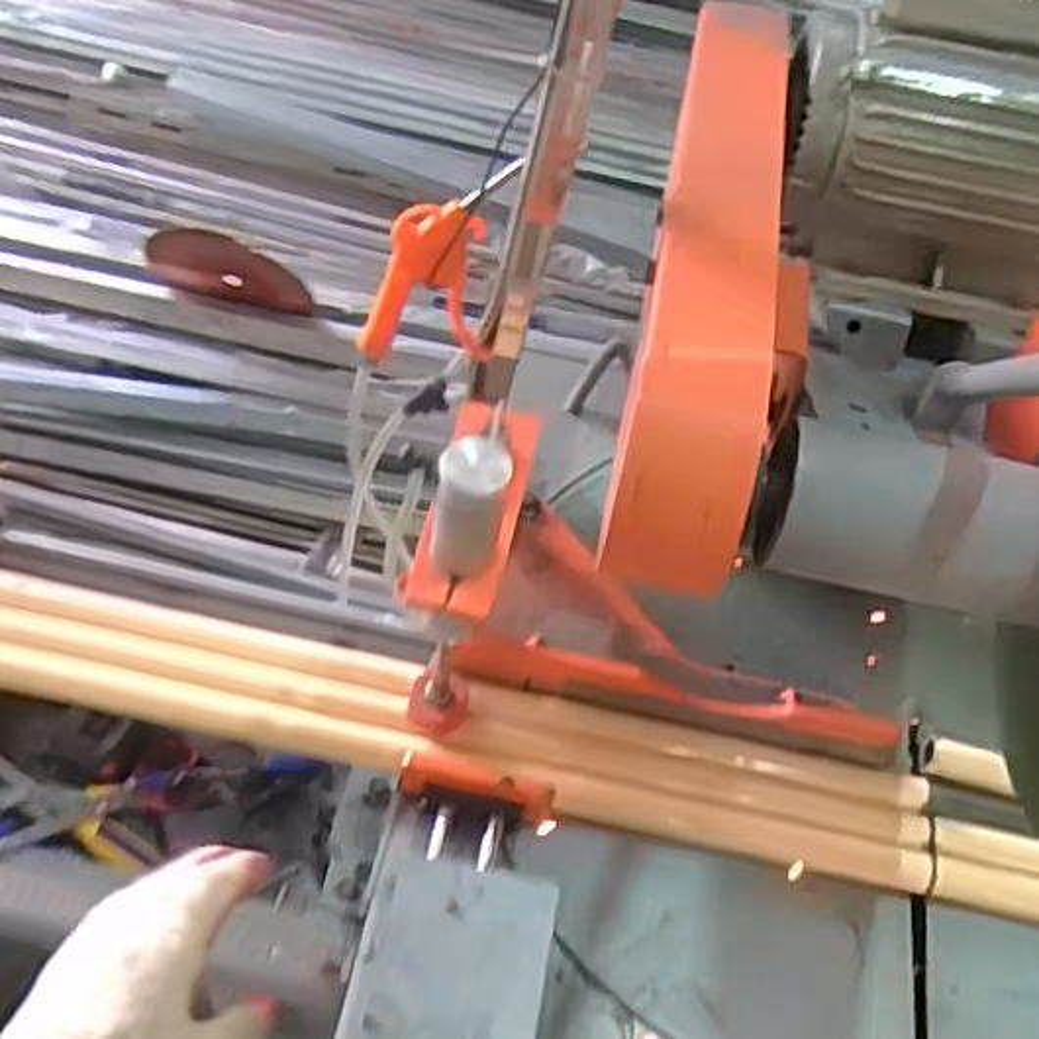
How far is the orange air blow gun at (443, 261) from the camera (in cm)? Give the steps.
Edge pixels: (517, 159), (475, 356)
Actual size ≈ 13.3 cm
Size in the image = √((517 - 475)² + (356 - 159)²) = 201 px
Focal length ≈ 1110 px
Distance from the camera = focal length · actual size / size in the image = 1110 · 13.3 / 201 = 73.4 cm
